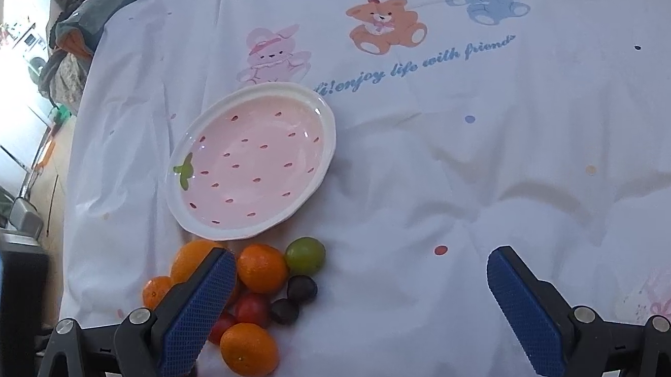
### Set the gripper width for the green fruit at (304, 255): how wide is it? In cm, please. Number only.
3.2

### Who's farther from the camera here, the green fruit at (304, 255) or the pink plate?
pink plate

